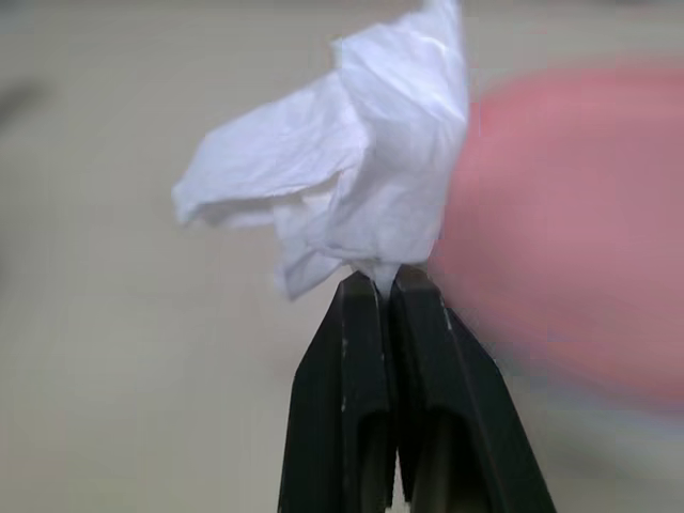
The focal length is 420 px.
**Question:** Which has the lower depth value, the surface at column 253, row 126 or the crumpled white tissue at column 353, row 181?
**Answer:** The crumpled white tissue at column 353, row 181, by the look of it.

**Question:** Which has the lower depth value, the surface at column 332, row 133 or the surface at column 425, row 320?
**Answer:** The surface at column 425, row 320, by the look of it.

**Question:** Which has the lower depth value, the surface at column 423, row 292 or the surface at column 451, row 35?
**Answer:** The surface at column 423, row 292, by the look of it.

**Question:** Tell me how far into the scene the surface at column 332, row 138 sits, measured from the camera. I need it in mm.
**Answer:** Roughly 106 mm from the viewpoint.

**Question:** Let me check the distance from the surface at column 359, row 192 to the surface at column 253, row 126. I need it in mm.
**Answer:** ~48 mm

